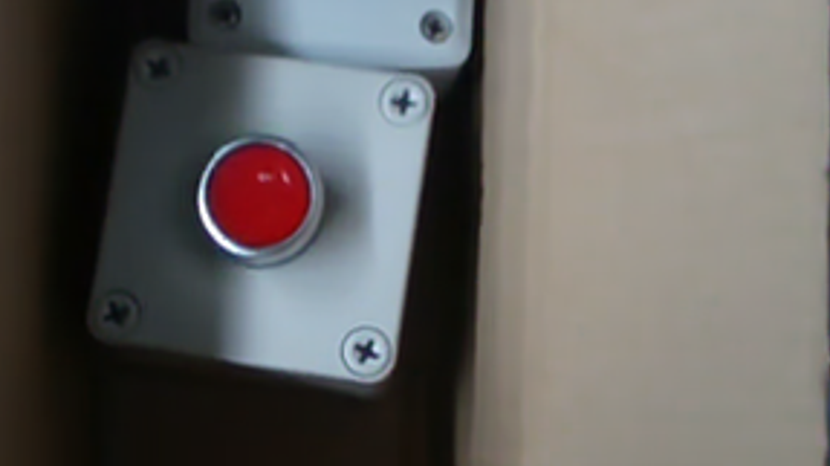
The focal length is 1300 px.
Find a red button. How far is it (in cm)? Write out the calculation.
Pixel: (255, 189)
Opposite edges: (258, 143), (258, 256)
Span in the image = 256 - 143 = 113 px
Physical span ≈ 2.5 cm
Distance = focal length × physical span / span in the image = 1300 × 2.5 / 113 = 28.8 cm
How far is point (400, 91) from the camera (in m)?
0.31
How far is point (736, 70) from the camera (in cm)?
22.9
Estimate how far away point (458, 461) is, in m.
0.36
